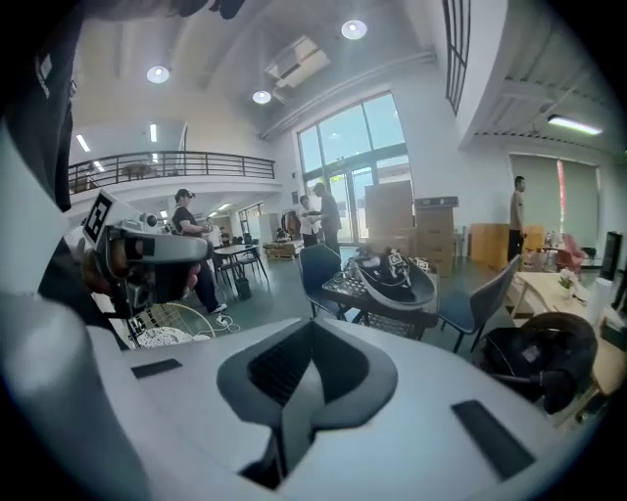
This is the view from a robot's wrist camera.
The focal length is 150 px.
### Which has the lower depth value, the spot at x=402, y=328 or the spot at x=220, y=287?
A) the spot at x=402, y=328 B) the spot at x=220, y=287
A

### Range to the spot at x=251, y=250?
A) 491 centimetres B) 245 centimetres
B

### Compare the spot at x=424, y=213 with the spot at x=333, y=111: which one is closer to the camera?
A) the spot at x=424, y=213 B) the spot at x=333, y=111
A

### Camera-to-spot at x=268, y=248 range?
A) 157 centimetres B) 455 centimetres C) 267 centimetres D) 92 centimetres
B

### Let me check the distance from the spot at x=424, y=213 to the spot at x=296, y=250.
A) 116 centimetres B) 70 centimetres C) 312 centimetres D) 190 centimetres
C

